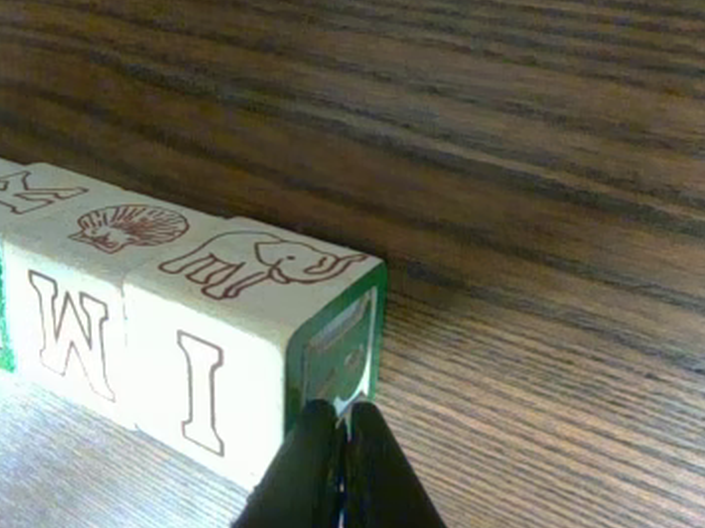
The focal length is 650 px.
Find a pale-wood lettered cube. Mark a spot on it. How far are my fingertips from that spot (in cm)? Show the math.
Where the fingertips would meet: pixel (336, 432), depth ~ 9.5 cm
Pale-wood lettered cube: pixel (253, 304), depth ~ 9.3 cm
Ahead = object depth - fingertip depth = 9.3 - 9.5 = -0.2 cm
Right of the fingertips ~ -1.2 cm
Down from the fingertips ~ -1.9 cm
Distance = sqrt(ahead**2 + right**2 + down**2) = sqrt((-0.2)**2 + (-1.2)**2 + (-1.9)**2) = 2.3 cm
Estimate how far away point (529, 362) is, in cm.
10.1
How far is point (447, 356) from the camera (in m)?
0.11
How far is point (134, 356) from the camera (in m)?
0.10
